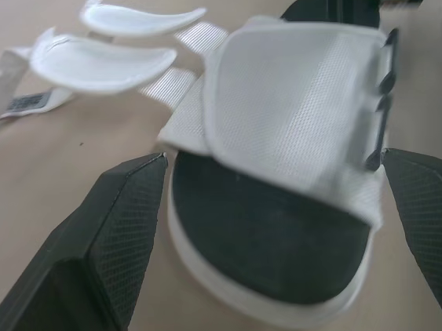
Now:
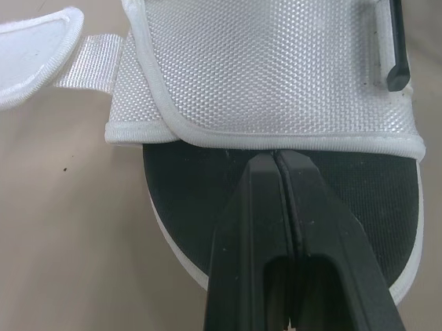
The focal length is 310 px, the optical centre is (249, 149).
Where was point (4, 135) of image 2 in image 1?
[60, 111]
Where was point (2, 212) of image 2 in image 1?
[45, 164]
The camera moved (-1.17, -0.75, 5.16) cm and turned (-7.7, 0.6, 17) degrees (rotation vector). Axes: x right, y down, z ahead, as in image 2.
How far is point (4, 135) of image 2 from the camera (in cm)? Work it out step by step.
In image 1: (60, 111)
Lens distortion: too large to triangulate
Depth by eye ≈ 17.2 cm
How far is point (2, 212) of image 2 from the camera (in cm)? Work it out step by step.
In image 1: (45, 164)
Lens distortion: too large to triangulate
Depth by eye ≈ 14.1 cm
